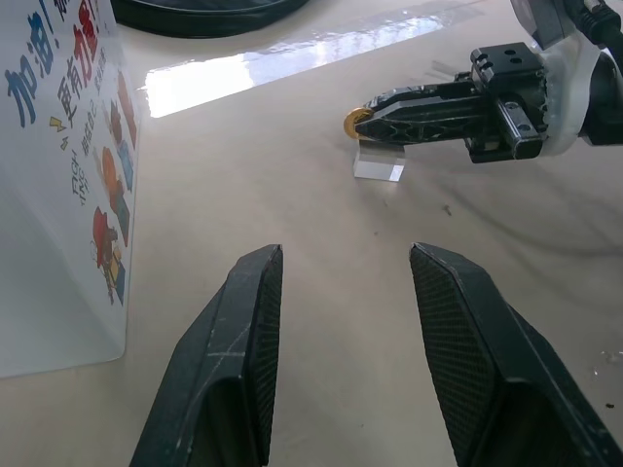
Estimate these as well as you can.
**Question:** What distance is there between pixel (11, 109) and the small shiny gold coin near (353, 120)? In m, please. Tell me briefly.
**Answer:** ~0.167 metres

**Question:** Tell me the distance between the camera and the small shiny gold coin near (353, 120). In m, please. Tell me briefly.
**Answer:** Close to 0.220 metres.

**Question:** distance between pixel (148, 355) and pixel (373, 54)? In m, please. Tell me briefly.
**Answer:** Roughly 0.276 metres in a straight line.

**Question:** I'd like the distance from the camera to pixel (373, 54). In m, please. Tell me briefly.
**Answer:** 0.307 metres, roughly.

